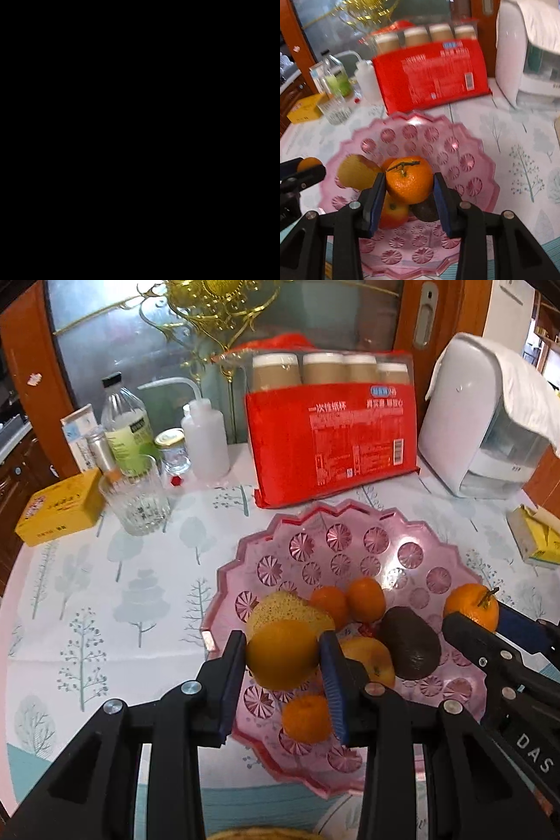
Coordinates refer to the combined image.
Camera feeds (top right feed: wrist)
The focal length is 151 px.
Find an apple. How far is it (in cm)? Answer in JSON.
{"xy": [394, 211], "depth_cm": 18.9}
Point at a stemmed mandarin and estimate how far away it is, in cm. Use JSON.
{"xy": [408, 179], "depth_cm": 10.4}
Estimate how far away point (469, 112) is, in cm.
35.7
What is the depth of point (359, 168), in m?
0.208
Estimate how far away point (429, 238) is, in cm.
17.9
